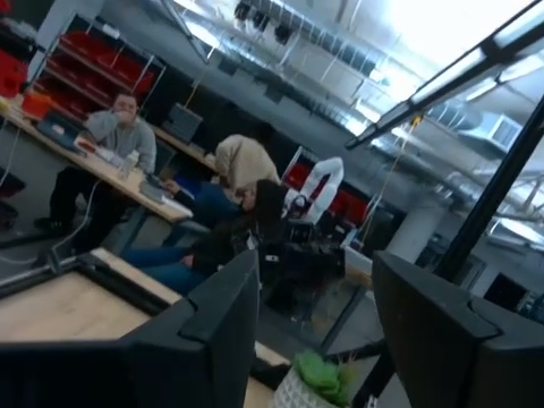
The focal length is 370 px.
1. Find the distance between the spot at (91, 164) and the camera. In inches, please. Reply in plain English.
The spot at (91, 164) sits 86.2 in from the camera.
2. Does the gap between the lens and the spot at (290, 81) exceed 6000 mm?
no
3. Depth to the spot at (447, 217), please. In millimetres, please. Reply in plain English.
In this image, the depth of the spot at (447, 217) is roughly 4849 mm.
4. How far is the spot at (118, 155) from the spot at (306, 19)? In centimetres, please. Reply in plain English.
As the crow flies, the spot at (118, 155) to the spot at (306, 19) is 230.6 cm.
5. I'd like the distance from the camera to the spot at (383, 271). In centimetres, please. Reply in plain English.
The z-distance from the camera to the spot at (383, 271) is 9.6 cm.
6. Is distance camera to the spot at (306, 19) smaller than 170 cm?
no
